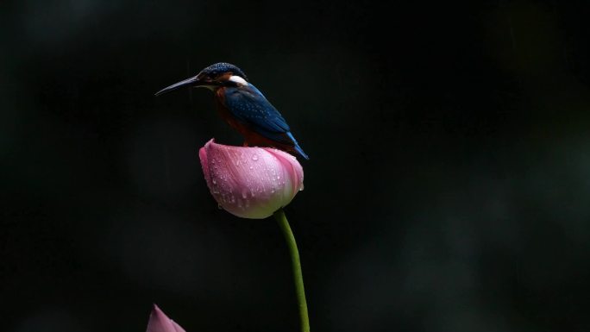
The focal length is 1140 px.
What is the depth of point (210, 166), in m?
0.954
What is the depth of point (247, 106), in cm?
100.7
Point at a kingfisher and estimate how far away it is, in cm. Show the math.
Pixel: (243, 107)
Edge pixels: (198, 72), (307, 157)
Apparent span = √((307 − 198)² + (157 − 72)²) = 138 px
Actual span ≈ 12.2 cm
Distance from the camera = focal length × actual span ÷ apparent span = 1140 × 12.2 ÷ 138 = 100.8 cm
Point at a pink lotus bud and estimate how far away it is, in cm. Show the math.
Pixel: (250, 178)
Edge pixels: (201, 165), (302, 189)
Apparent span = √((302 − 201)² + (189 − 165)²) = 104 px
Actual span ≈ 8.6 cm
Distance from the camera = focal length × actual span ÷ apparent span = 1140 × 8.6 ÷ 104 = 94.3 cm
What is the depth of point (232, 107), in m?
1.002
